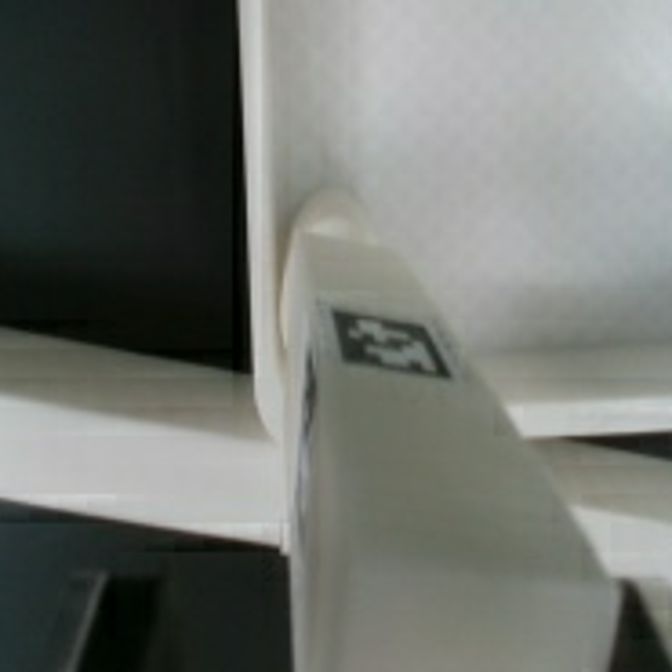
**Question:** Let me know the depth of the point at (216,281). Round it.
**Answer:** Somewhere near 20cm.

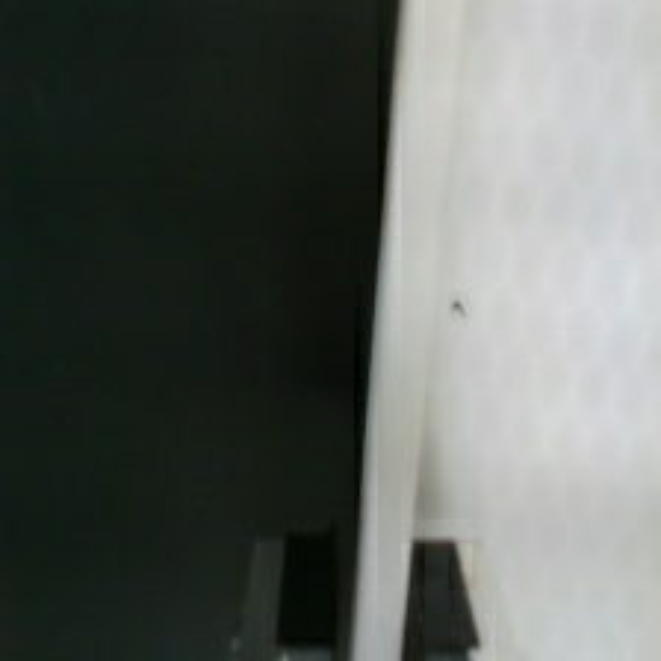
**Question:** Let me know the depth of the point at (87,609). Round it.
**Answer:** Somewhere near 11cm.

